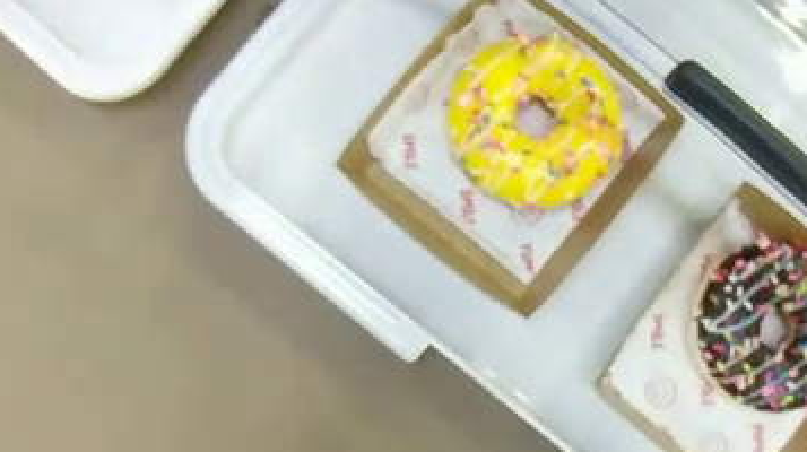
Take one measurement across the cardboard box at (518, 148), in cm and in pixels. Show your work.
Actual span ≈ 13.6 cm
Opposite edges: (414, 63), (610, 223)
Span in the image = √((610 - 414)² + (223 - 63)²) = 253 px
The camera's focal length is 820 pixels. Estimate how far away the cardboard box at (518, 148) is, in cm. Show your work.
Depth = focal length × actual span / span in the image = 820 × 13.6 / 253 = 44.1 cm
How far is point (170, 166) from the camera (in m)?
0.442
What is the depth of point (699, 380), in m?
0.435
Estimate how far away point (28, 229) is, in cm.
43.7
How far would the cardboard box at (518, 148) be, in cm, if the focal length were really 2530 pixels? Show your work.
Depth = focal length × actual span / span in the image = 2530 × 13.6 / 253 = 136.0 cm
